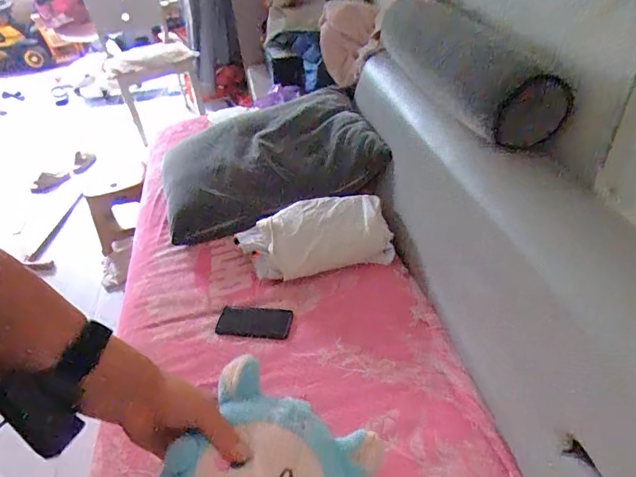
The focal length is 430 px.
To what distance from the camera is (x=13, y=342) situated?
0.344 metres

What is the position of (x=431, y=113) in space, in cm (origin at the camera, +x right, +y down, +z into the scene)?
(26.4, -29.0, 100.3)

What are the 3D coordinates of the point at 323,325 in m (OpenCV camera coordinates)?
(0.011, 0.183, 0.906)

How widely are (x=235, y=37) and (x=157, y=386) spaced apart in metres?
2.031

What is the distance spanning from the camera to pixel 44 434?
0.343 m

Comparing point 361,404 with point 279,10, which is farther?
point 279,10

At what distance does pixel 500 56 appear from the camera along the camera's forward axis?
2.415 feet

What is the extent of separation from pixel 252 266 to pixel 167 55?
211.1 cm

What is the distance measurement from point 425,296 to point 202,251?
0.551 meters

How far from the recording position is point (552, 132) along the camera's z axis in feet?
2.790

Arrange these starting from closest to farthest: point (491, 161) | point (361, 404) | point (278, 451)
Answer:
point (278, 451) → point (361, 404) → point (491, 161)

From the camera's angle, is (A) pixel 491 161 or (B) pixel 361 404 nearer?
(B) pixel 361 404

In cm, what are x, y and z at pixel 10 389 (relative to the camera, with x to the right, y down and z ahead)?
(-24.0, 11.8, 33.8)

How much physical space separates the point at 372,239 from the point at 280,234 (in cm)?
22.1

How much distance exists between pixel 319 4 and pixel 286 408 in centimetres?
148.0

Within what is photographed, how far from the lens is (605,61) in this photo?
0.726 m

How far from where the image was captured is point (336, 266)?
1010 mm

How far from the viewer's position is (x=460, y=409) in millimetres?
759

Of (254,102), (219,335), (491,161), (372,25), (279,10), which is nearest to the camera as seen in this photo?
(219,335)

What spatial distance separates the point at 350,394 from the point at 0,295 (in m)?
0.597

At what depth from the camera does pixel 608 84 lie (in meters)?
0.767

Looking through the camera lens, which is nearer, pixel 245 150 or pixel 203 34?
pixel 245 150

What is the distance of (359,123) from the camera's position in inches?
47.95
